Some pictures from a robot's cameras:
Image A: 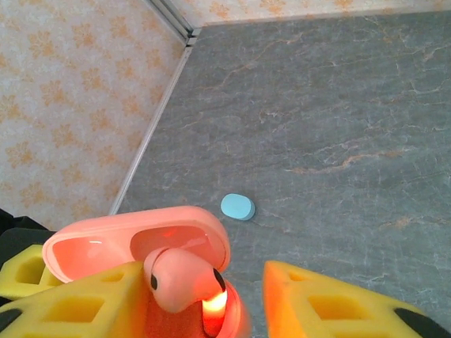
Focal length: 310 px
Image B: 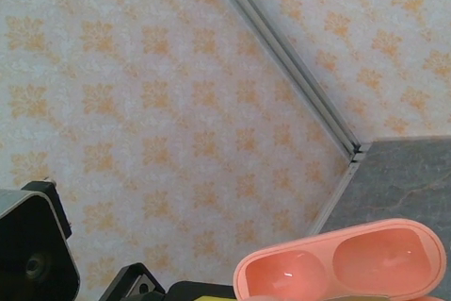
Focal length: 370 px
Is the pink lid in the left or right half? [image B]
right
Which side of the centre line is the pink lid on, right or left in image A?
left
